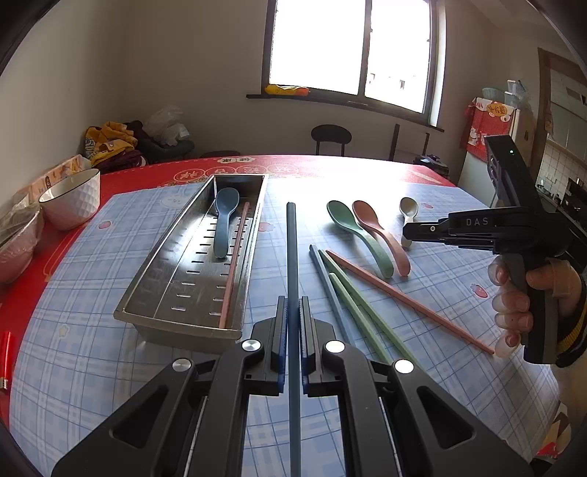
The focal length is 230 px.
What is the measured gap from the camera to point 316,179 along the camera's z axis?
46.1cm

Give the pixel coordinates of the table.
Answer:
(91, 366)

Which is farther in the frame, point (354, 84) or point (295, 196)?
point (354, 84)

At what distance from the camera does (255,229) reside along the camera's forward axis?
21.8 cm

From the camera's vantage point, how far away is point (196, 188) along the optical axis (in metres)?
0.391

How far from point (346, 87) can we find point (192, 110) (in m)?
1.016

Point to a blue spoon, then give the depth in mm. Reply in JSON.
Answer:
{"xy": [223, 219], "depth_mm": 269}

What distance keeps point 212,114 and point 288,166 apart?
868mm

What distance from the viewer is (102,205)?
1.085 ft

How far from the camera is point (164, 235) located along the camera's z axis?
0.197 meters

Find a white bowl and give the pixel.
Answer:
[72, 200]

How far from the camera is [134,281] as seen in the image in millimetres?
144

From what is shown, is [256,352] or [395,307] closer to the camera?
[256,352]

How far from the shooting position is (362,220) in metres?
0.308

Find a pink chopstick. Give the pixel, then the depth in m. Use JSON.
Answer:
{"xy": [230, 281], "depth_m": 0.208}

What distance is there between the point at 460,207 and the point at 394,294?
41.6 centimetres

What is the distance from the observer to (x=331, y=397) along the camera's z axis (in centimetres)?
12.7

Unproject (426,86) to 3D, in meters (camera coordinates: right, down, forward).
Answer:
(1.128, -1.321, 1.285)

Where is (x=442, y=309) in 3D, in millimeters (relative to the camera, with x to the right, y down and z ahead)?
(158, 68, 192)

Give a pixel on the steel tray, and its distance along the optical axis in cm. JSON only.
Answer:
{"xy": [176, 316], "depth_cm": 17.1}

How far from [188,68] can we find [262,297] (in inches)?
52.22

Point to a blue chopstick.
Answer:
[292, 257]

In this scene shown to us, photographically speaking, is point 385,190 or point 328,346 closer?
point 328,346
